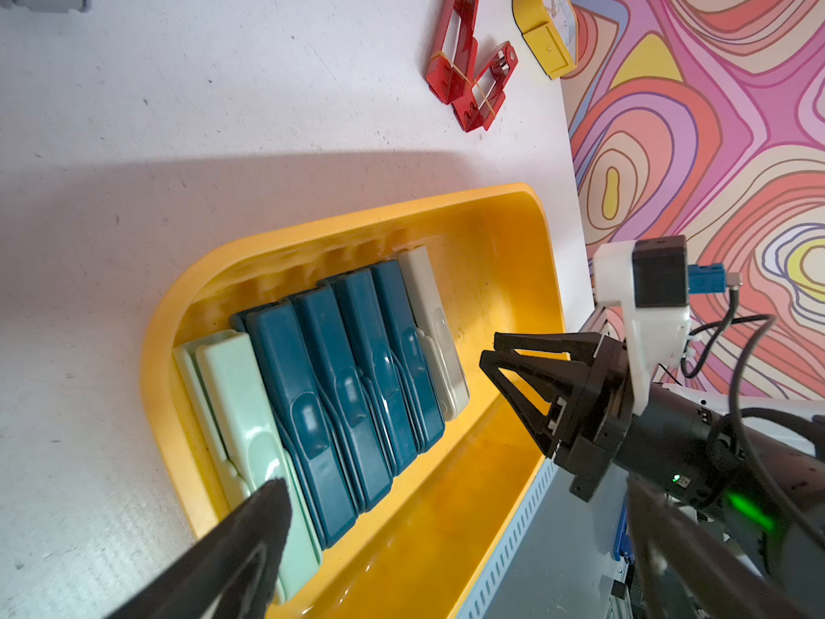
left or right of the jaws: the yellow storage box at (405,566)

Left, I think.

For pointing straight at the yellow storage box at (405,566), is the needed shift up or down in the camera frame?

In the picture, down.

How far is the yellow storage box at (405,566) from where the picture was taken? [inches]

9.8in or so.

